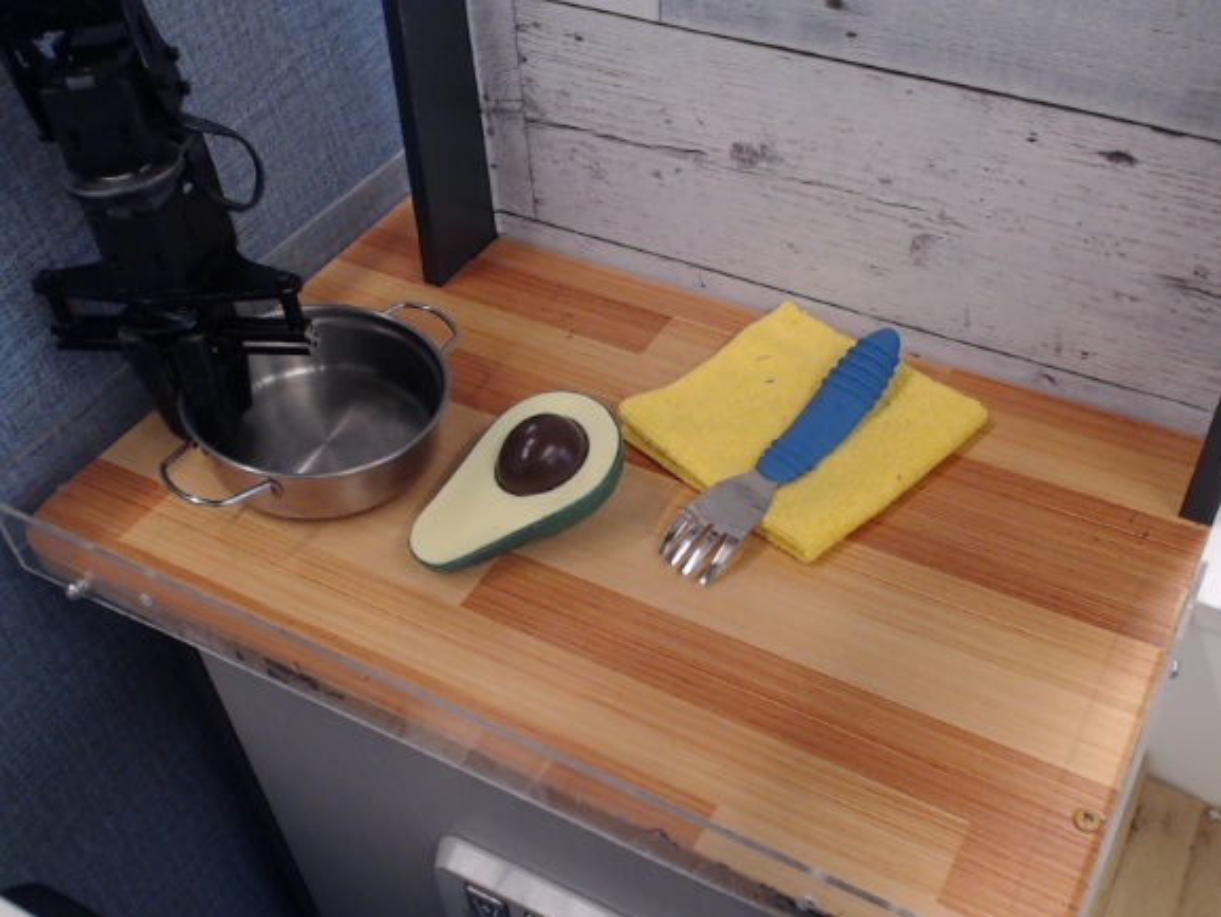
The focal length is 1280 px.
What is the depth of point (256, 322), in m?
0.48
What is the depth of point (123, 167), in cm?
42.7
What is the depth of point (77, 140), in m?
0.42
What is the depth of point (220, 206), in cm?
47.7
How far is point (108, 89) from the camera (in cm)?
41.0
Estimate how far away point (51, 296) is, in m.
0.47
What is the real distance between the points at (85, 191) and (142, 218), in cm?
2.0
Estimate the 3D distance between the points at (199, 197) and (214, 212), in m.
0.01
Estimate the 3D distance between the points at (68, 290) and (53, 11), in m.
0.12
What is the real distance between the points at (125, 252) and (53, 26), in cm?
8.3
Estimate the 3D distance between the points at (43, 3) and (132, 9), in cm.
3.8
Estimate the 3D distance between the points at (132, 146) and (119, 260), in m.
0.04
